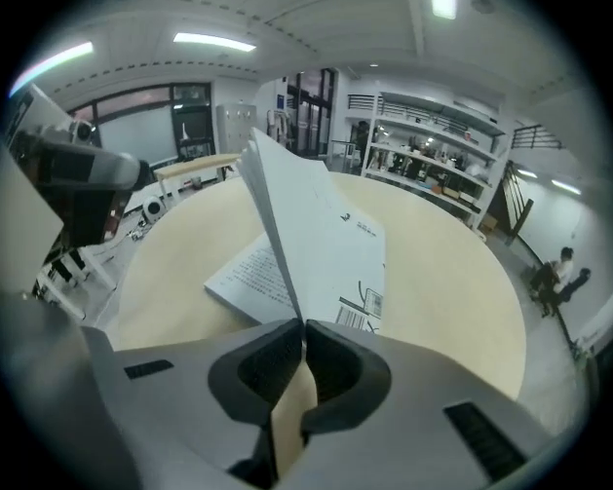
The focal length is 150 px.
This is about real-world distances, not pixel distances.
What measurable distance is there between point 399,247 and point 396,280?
0.320 ft

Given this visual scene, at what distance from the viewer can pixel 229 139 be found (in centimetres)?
279.3

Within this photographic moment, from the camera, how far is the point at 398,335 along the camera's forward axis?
0.136m

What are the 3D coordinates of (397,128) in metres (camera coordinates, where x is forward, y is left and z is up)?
(1.888, -1.512, 1.969)

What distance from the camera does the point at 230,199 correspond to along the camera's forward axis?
15.22 inches

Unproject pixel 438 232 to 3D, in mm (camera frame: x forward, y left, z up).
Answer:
(350, -385, 39)

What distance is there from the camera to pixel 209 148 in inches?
126.08

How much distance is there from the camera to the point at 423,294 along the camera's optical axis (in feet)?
0.602

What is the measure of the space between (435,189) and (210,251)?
2.617m

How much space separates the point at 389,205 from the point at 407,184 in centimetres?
200.2

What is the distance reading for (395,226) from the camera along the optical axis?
34.3 cm

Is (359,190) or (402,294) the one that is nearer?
(402,294)

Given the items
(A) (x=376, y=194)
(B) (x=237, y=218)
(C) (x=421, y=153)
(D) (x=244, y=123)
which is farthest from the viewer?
(D) (x=244, y=123)

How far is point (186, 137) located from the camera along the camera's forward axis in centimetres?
133.6

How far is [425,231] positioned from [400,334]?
1.093 ft

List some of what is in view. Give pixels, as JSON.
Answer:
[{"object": "back cover", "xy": [333, 239]}]

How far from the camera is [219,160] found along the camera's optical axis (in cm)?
121.3

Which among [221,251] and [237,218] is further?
[237,218]
